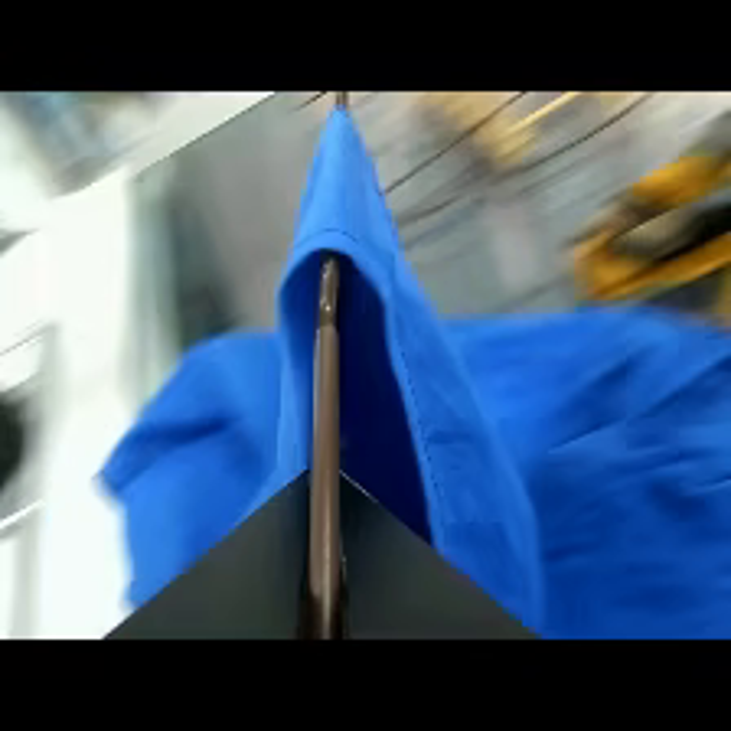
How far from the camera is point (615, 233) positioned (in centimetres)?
55.8

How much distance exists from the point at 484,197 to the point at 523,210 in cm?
5.1

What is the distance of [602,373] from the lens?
468mm

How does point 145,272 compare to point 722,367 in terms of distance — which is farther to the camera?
point 145,272

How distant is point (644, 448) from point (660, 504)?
0.03m

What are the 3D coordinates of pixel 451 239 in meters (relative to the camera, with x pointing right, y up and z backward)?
(0.118, 0.145, -0.655)

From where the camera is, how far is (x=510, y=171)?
2.246 feet

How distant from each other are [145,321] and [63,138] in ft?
1.27

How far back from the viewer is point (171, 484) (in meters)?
0.57

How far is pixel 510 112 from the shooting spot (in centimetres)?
73.7

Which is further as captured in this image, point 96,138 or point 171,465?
point 96,138

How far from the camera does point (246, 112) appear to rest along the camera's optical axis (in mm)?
1052

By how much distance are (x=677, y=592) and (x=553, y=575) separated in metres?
0.06

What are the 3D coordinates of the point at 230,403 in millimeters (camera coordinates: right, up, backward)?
(-69, 2, -590)

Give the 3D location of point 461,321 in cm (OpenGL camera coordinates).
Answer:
(10.7, 6.2, -55.3)

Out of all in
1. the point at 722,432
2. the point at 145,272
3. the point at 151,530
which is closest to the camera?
the point at 722,432

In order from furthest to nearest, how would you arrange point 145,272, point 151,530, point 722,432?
point 145,272
point 151,530
point 722,432

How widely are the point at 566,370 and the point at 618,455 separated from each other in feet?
0.35

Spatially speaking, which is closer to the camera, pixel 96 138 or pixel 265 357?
pixel 265 357

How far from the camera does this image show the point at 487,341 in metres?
0.53

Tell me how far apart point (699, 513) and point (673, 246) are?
230 mm

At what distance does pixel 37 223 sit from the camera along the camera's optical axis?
107.4cm

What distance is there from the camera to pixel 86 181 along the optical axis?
1060mm
